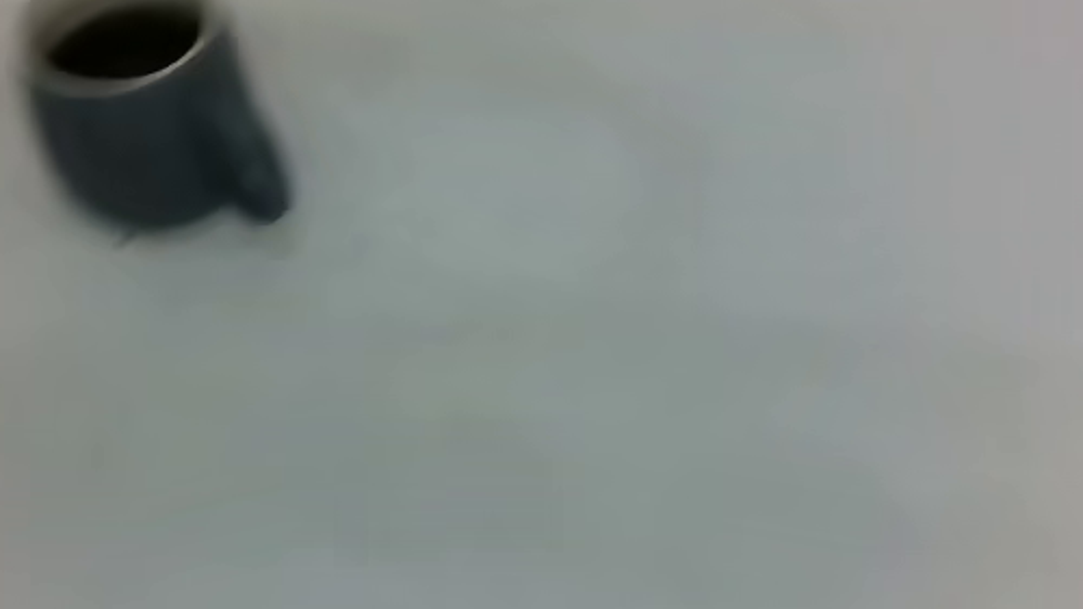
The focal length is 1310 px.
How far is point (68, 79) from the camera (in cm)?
54.0
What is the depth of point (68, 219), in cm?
59.3
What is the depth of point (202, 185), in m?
0.56
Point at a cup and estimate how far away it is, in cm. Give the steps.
Pixel: (154, 135)
Edges: (42, 139), (239, 65)
Size in the image = sqrt((239 - 42)^2 + (139 - 65)^2) = 210 px
Physical size: about 9.1 cm
Distance = focal length * physical size / size in the image = 1310 * 9.1 / 210 = 56.8 cm
